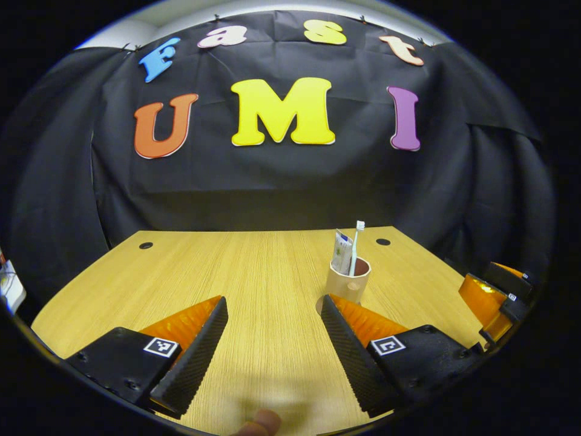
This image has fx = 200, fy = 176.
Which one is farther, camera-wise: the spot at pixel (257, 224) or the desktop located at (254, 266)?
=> The spot at pixel (257, 224)
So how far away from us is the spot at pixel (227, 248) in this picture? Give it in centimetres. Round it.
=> 52cm
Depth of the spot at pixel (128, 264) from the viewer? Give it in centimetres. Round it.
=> 39cm
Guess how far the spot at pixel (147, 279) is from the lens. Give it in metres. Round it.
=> 0.35m
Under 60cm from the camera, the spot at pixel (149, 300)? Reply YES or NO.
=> YES
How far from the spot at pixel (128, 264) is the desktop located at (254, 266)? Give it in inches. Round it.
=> 15in
